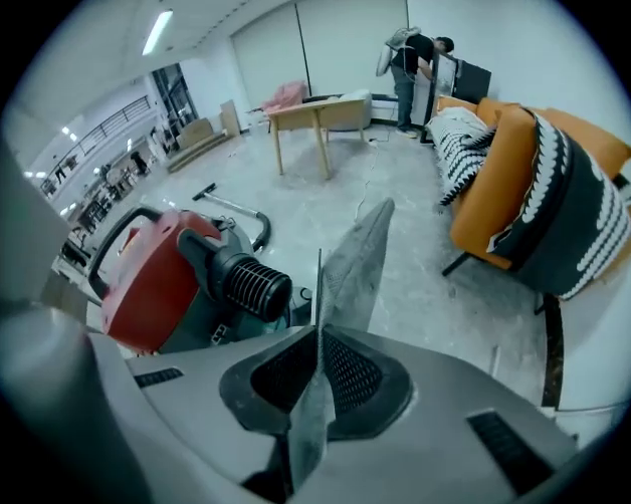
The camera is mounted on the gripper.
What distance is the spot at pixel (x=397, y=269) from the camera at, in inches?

20.5 inches.

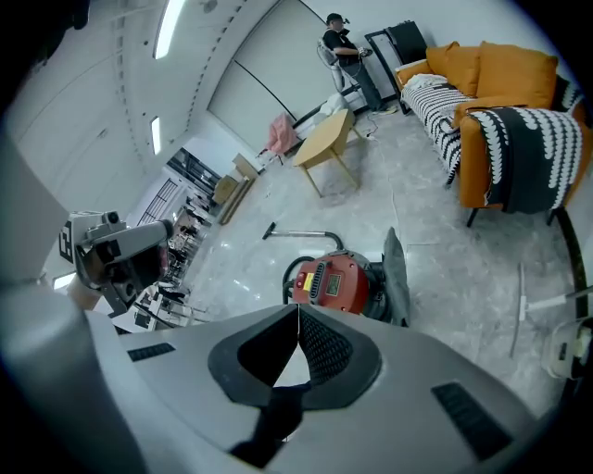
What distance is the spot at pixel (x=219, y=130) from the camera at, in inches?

126.6 inches.

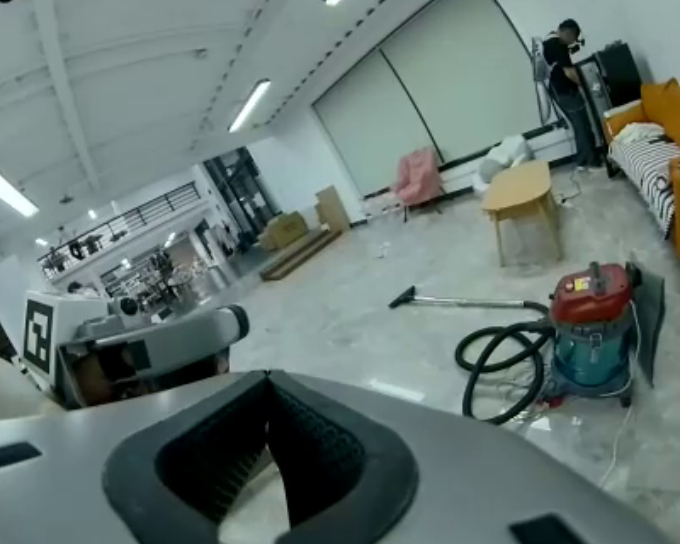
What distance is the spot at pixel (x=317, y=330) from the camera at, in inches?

89.9 inches.

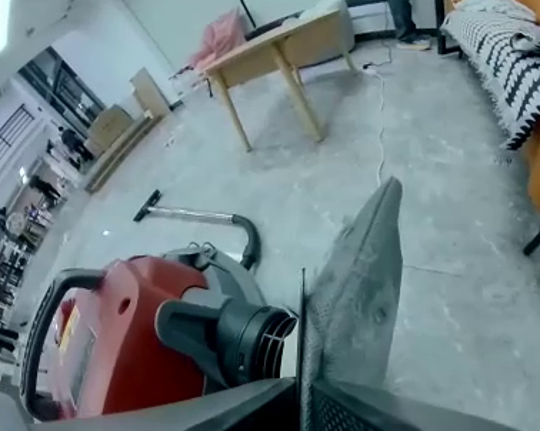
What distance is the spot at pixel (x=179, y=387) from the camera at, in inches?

4.1 inches.

